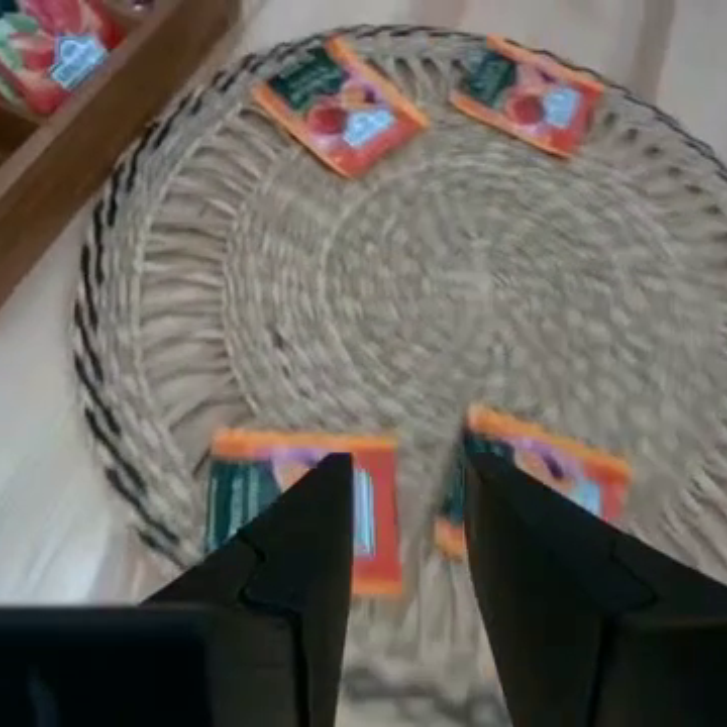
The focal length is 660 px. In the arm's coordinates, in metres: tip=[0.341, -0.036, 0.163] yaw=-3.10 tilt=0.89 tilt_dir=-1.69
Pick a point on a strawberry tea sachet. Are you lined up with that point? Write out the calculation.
Strawberry tea sachet: at (334, 101)
Spot straight below the gripper: (299, 630)
Offset right in the image ~ 0.005 m
Offset up in the image ~ 0.264 m
Image right, in the arm's axes = (cos(yaw), sin(yaw)) = (cos(-3.10), sin(-3.10)) = (-0.999, -0.042)
Image up, in the arm's axes = (-sin(yaw), cos(yaw)) = (0.042, -0.999)
Move = offset right * image right + offset up * image up = 0.005 * (-0.999, -0.042) + 0.264 * (0.042, -0.999) = (0.006, -0.264) m
Target = tip + move = (0.341, -0.036) + (0.006, -0.264) = (0.347, -0.300) m
Distance to move = sqrt(0.006**2 + (-0.264)**2) = 0.264 m
Lined up (within 0.02 m)? 0.264 >= 0.02, so no
